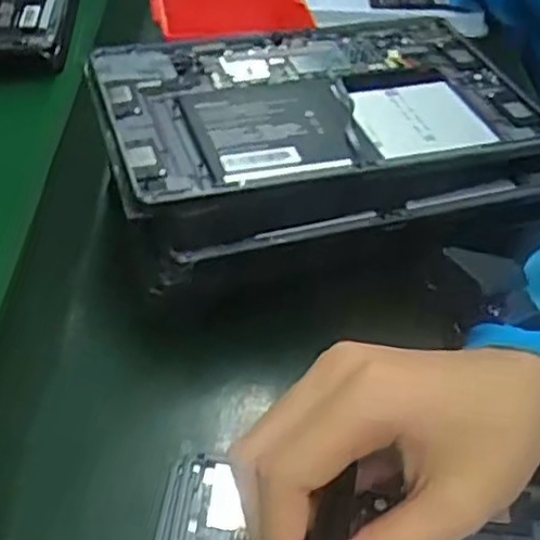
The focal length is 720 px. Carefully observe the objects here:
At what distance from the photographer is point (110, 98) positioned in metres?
0.444

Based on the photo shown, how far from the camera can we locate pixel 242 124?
432 millimetres

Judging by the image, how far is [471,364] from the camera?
26.9 centimetres

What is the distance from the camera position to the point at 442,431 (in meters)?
0.238

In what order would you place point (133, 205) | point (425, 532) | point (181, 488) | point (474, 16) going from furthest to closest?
point (474, 16), point (133, 205), point (181, 488), point (425, 532)

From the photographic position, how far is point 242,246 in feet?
1.268

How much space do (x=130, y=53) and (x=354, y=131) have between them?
166mm

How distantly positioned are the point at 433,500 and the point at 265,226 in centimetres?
19.9

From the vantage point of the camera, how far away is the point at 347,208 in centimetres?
41.0

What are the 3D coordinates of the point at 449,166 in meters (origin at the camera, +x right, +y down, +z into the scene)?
(0.102, -0.058, 0.418)

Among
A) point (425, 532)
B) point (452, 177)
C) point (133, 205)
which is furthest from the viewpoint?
point (452, 177)

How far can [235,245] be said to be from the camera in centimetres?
38.6

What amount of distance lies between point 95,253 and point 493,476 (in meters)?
0.266

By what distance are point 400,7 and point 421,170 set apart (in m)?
0.431

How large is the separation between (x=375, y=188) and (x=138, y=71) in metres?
0.176

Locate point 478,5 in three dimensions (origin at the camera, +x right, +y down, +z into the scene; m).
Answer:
(0.207, -0.260, 0.746)

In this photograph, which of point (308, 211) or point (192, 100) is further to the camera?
point (192, 100)

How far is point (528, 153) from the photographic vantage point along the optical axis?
1.425ft

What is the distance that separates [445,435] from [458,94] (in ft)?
0.982

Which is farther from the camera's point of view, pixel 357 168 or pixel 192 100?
pixel 192 100

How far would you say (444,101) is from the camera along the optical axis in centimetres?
47.1

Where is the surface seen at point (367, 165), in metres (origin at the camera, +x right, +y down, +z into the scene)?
(0.053, -0.057, 0.404)
